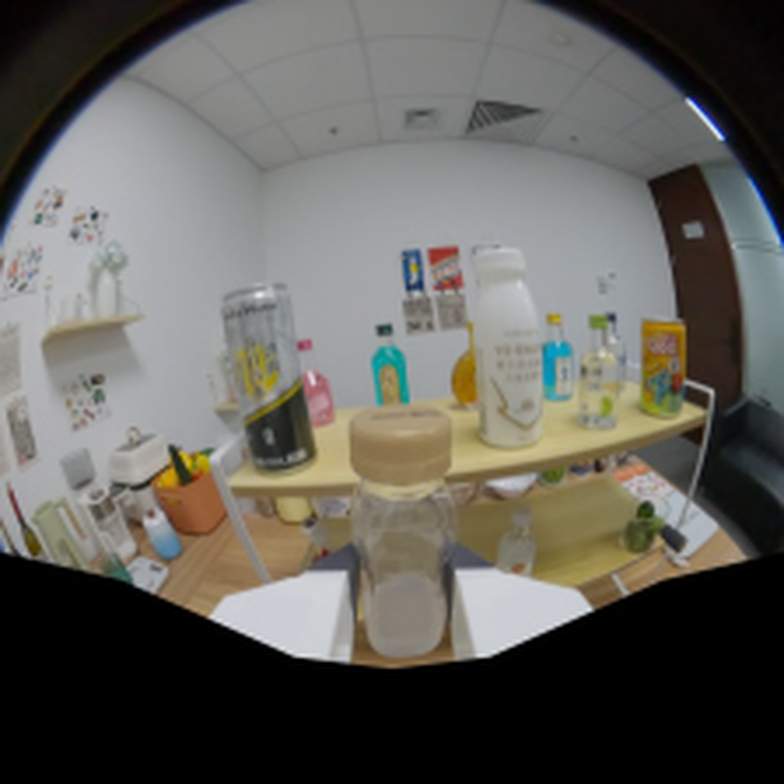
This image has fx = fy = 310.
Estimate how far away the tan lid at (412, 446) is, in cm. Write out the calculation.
Real size ≈ 3.0 cm
Opposite edges: (351, 446), (449, 446)
Size in pixels = 449 - 351 = 98 px
Distance = focal length × real size / size in pixels = 310 × 3.0 / 98 = 9.5 cm
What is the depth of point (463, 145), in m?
1.651
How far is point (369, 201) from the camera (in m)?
1.800
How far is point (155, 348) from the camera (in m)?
0.895
